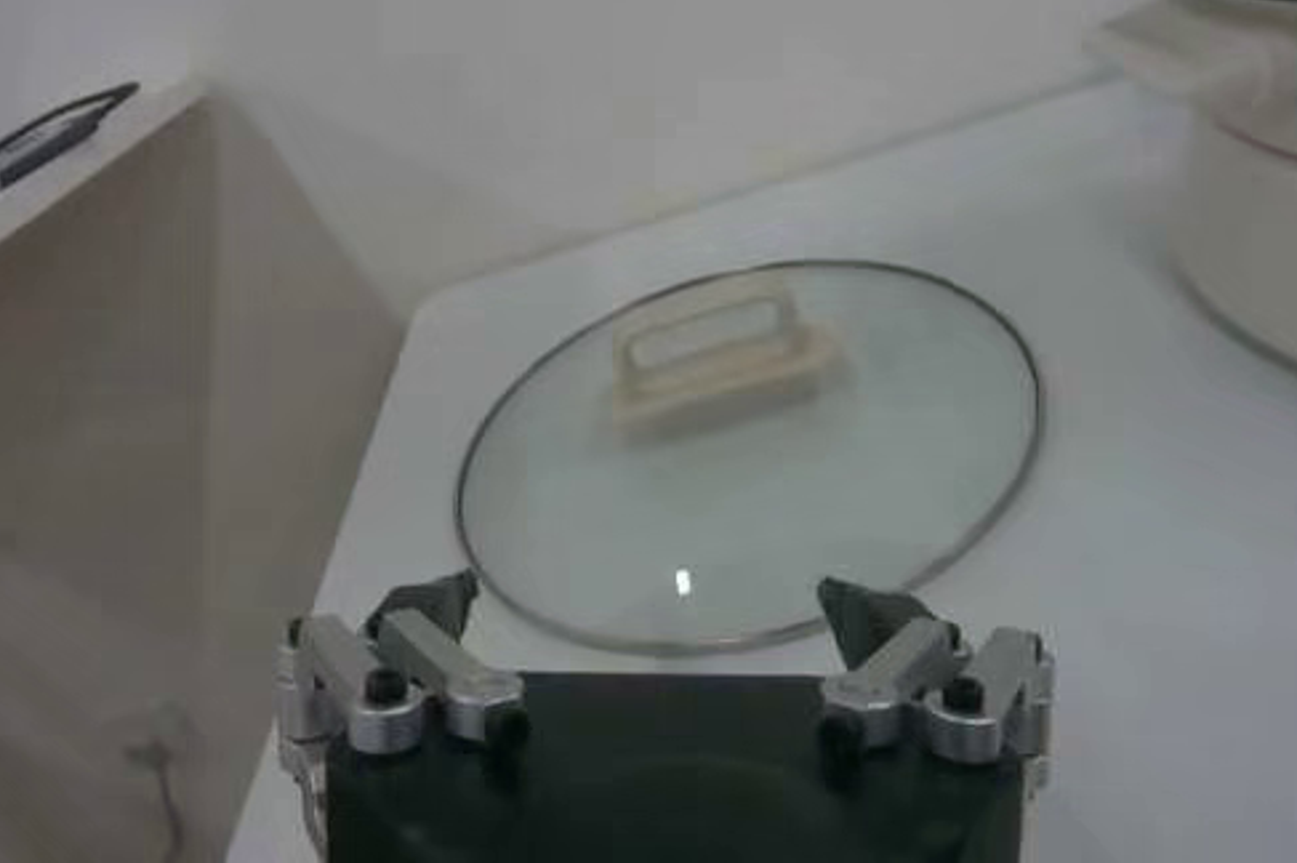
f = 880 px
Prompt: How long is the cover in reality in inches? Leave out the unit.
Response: 10.6

